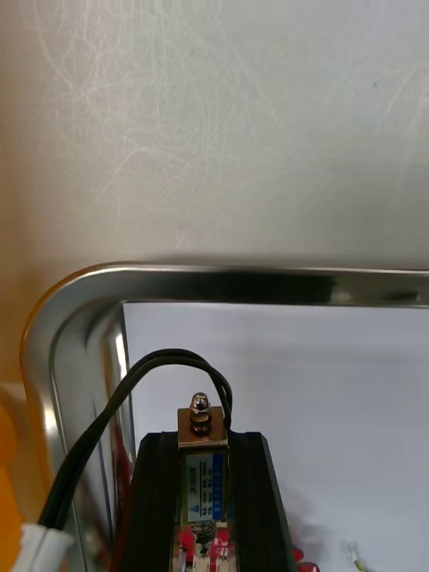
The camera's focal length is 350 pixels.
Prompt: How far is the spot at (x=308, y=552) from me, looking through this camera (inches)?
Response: 7.0

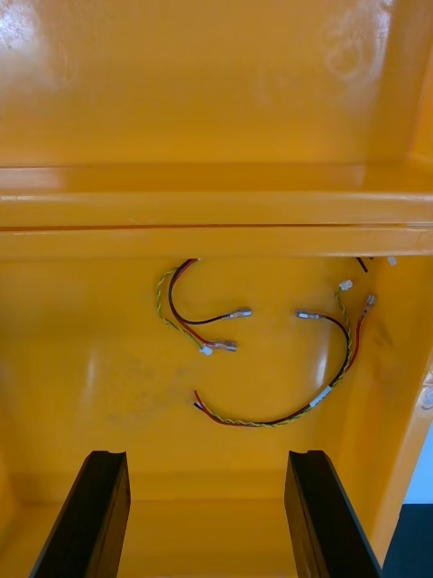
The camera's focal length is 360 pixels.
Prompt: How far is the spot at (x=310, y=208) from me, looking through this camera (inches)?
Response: 6.3

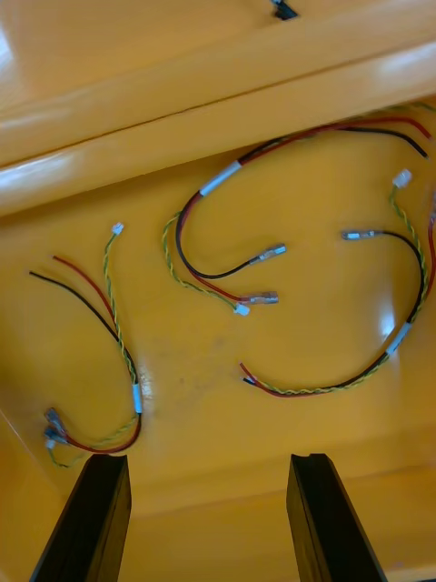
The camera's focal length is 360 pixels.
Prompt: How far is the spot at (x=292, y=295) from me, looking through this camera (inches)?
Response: 8.3

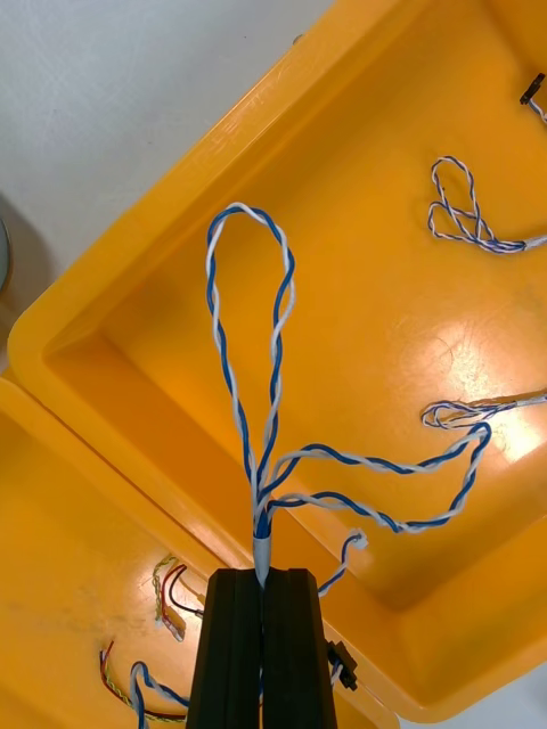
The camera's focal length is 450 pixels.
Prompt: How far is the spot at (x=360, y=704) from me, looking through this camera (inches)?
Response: 10.8

